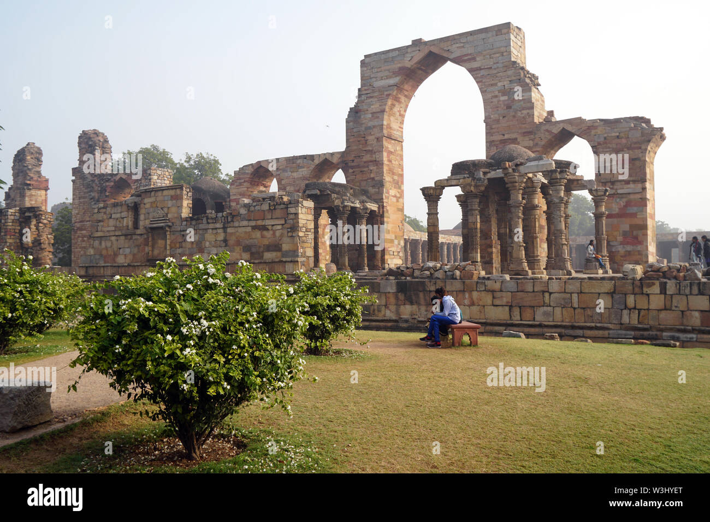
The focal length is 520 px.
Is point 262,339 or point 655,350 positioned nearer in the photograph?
point 262,339

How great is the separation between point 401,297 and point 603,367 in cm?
553

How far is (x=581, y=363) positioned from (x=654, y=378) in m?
0.96

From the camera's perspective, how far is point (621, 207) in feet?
55.4

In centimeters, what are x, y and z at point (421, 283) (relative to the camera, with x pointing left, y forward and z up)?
(-143, 1117, -48)

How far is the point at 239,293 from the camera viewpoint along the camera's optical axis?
11.6 feet

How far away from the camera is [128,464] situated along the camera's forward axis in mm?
3271

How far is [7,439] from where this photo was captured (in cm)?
368

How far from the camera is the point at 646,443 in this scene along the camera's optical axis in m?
3.59

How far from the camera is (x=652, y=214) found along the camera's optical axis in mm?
17000

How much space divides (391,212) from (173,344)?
18.2m

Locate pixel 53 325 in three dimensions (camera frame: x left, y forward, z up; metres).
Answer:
(5.07, 8.73, -1.08)

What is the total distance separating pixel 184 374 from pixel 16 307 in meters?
5.42

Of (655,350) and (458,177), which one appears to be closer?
(655,350)

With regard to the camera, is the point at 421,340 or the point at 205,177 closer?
the point at 421,340

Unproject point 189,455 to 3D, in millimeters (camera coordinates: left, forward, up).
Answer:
(1072, 3357, -1255)

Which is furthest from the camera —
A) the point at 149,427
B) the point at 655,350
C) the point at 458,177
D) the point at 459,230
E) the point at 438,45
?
the point at 459,230

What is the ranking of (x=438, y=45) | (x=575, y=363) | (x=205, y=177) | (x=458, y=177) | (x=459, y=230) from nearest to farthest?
1. (x=575, y=363)
2. (x=458, y=177)
3. (x=438, y=45)
4. (x=205, y=177)
5. (x=459, y=230)

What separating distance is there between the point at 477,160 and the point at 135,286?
38.2ft

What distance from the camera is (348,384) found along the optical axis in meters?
5.39

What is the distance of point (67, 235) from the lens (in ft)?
96.0

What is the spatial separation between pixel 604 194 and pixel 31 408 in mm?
14947

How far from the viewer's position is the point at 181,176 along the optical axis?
40062mm
